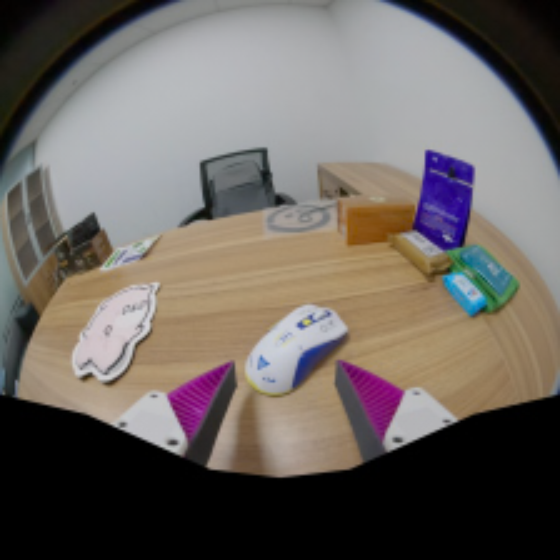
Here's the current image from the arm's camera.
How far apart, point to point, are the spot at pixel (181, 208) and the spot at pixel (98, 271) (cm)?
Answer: roughly 131.4 centimetres
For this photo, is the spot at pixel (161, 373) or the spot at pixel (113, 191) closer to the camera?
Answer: the spot at pixel (161, 373)
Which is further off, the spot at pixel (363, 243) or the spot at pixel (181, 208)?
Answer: the spot at pixel (181, 208)
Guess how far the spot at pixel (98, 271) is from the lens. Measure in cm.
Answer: roughly 50.5 centimetres
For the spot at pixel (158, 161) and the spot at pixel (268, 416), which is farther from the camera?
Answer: the spot at pixel (158, 161)
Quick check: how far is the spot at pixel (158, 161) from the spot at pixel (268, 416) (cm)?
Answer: roughly 190.0 centimetres
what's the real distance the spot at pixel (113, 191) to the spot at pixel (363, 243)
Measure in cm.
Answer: roughly 213.5 centimetres
